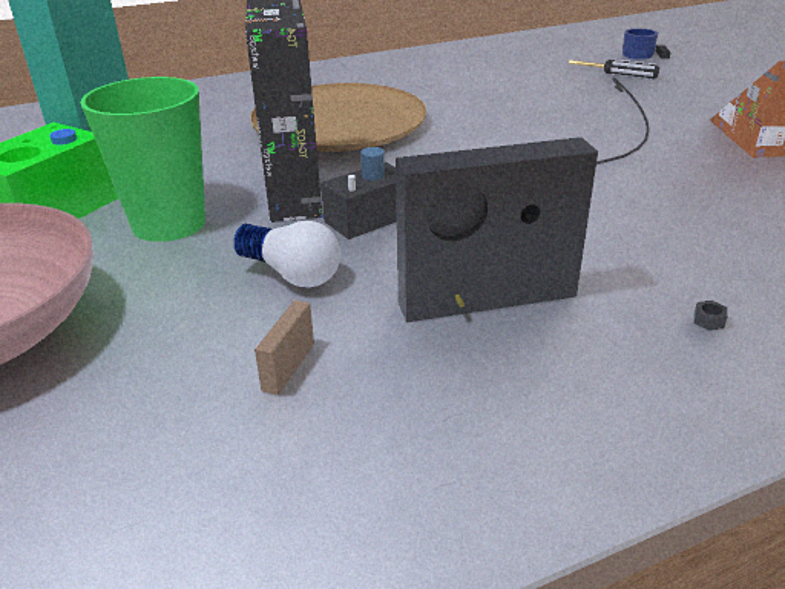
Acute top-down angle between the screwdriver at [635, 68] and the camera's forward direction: 62 degrees
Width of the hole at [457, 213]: 40mm
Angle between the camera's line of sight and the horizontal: 34 degrees
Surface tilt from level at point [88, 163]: 90 degrees
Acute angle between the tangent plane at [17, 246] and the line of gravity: 40 degrees
